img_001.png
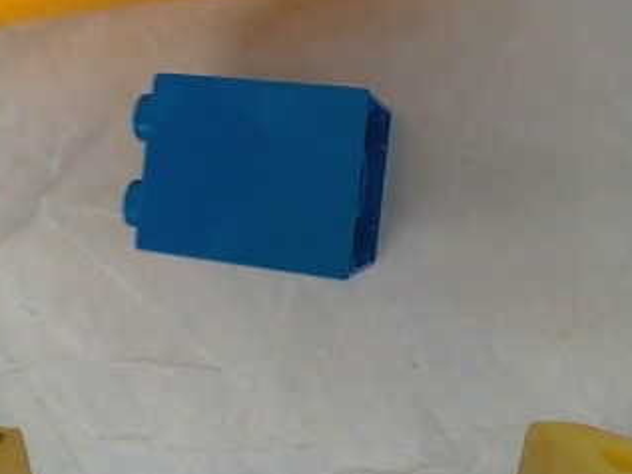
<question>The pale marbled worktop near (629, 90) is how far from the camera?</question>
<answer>0.148 m.</answer>
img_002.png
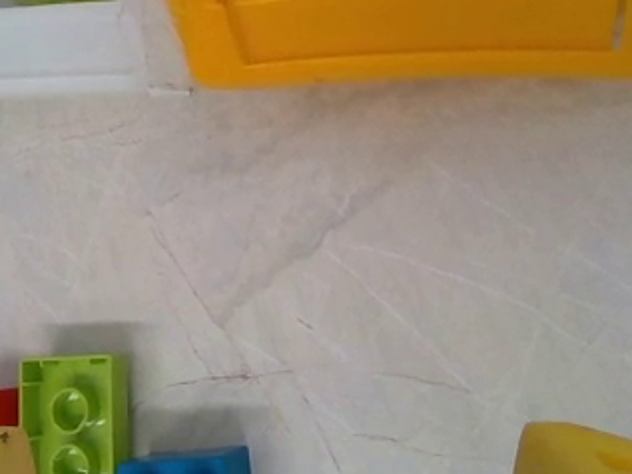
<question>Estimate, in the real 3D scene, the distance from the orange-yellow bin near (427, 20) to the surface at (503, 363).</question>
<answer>0.090 m.</answer>
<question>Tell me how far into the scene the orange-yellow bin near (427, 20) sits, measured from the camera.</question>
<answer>0.181 m.</answer>
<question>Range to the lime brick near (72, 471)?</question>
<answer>0.231 m.</answer>
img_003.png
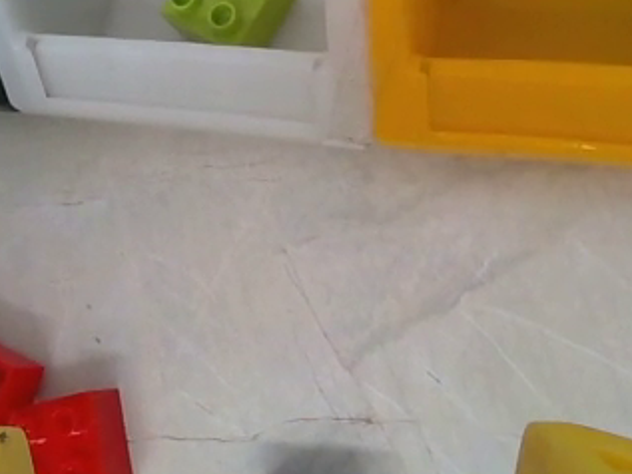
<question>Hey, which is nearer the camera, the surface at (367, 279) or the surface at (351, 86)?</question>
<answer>The surface at (351, 86).</answer>
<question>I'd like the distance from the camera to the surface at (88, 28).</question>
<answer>0.265 m.</answer>
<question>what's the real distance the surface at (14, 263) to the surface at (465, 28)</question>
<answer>0.175 m.</answer>
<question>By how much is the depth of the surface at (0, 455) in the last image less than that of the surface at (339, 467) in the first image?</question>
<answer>0.080 m.</answer>
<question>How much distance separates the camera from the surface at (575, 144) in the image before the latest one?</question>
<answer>0.208 m.</answer>
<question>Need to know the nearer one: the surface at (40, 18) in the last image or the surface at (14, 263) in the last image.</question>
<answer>The surface at (40, 18) in the last image.</answer>
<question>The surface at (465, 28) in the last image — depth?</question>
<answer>0.244 m.</answer>
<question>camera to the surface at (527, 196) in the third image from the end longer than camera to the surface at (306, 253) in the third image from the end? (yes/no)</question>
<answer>Yes.</answer>
